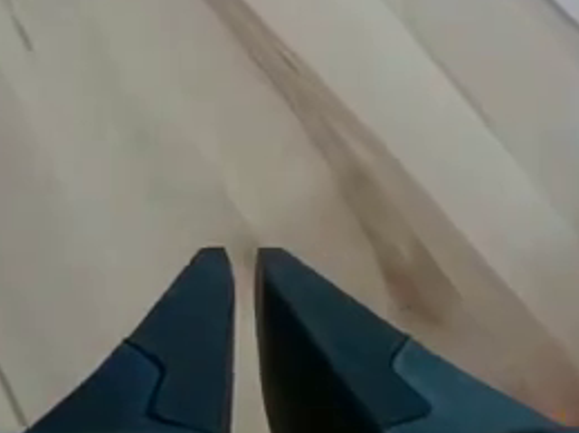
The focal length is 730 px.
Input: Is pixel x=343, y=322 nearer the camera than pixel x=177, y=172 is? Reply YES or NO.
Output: YES
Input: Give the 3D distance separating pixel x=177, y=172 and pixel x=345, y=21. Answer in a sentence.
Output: The estimated distance from pixel x=345, y=21 to pixel x=177, y=172 is 8.4 centimetres.
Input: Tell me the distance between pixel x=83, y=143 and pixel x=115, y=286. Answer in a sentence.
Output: Pixel x=83, y=143 and pixel x=115, y=286 are 4.9 centimetres apart.
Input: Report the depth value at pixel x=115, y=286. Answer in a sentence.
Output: The distance from the camera to pixel x=115, y=286 comes out to 21.6 centimetres.
